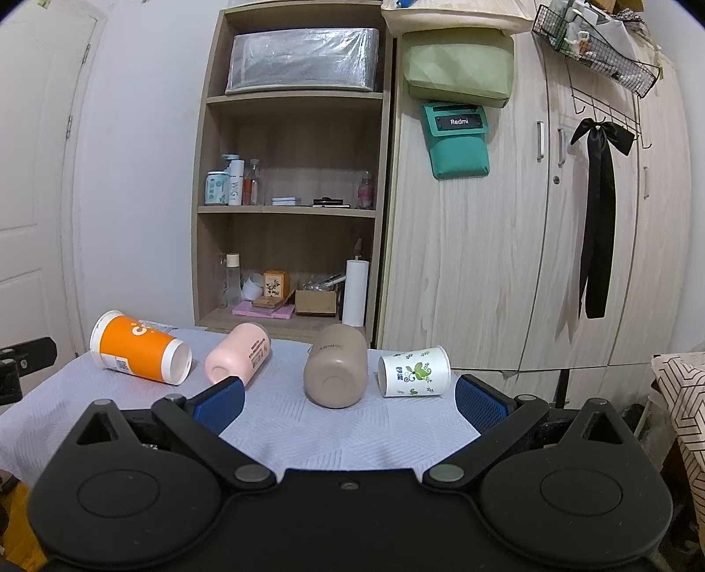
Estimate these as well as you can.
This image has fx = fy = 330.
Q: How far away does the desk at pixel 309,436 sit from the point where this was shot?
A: 32.1 centimeters
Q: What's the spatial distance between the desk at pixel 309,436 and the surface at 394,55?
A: 84.6 centimeters
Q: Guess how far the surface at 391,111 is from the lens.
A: 68.9 centimeters
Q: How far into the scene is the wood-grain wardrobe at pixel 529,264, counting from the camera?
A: 70.8 centimeters
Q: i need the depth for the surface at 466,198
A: 67.5 centimeters
